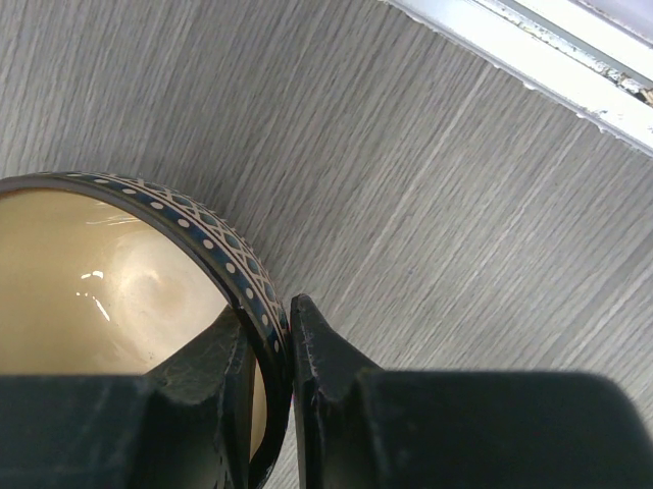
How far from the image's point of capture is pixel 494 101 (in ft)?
0.51

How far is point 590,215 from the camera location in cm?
16.5

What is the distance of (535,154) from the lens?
16.0 centimetres

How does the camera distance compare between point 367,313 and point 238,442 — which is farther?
point 367,313

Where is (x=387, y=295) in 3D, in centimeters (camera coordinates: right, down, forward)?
(2.3, 2.0, 17.7)

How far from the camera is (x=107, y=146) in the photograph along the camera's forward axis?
16.5cm

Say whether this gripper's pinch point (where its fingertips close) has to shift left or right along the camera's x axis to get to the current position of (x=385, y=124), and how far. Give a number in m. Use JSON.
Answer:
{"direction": "right", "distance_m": 0.038}

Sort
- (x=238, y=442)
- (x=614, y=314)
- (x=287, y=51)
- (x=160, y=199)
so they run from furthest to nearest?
(x=614, y=314), (x=287, y=51), (x=160, y=199), (x=238, y=442)

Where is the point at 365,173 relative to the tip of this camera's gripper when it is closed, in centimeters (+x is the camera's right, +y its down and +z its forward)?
(3.2, -4.6, 1.6)

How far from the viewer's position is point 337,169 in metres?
0.16

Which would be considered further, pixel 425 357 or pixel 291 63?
pixel 425 357

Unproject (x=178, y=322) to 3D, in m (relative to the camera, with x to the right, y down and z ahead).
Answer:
(-0.055, 0.029, 0.159)

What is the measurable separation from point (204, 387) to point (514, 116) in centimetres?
13.8

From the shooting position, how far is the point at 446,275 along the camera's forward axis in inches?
6.84

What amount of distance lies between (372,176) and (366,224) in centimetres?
1.8

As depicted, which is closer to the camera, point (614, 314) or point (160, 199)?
point (160, 199)

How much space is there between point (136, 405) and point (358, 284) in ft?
0.48

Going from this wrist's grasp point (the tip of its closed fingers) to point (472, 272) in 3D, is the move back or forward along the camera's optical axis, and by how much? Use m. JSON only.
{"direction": "forward", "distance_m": 0.025}

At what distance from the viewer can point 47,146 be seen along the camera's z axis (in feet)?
0.54

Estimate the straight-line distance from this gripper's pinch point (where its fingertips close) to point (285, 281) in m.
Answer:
0.03

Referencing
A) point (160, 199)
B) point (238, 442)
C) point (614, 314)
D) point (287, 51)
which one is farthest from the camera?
point (614, 314)

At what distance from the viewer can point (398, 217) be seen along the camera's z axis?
0.17 m

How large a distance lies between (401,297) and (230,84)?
104 mm

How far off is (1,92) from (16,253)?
7.5 cm

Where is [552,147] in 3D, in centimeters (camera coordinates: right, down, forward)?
(7.7, -3.3, 15.9)

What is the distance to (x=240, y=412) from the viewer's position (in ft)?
0.27

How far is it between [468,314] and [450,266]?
21 millimetres
